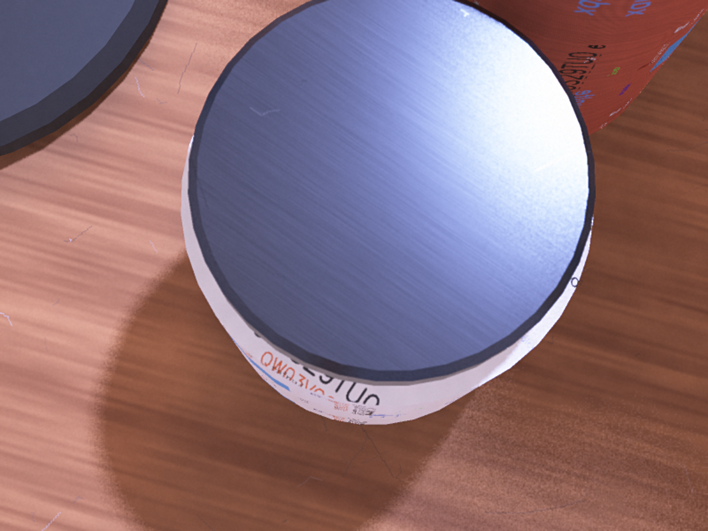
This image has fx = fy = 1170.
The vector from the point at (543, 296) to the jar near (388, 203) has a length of 4 cm.
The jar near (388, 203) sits 23 cm from the camera.
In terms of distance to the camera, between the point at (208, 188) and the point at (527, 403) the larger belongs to the point at (527, 403).
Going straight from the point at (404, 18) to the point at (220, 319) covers 7 cm.
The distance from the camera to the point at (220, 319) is 25 cm.
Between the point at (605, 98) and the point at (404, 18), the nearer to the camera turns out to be the point at (404, 18).
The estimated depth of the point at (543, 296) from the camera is 23 cm.
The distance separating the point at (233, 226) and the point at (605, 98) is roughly 13 cm.
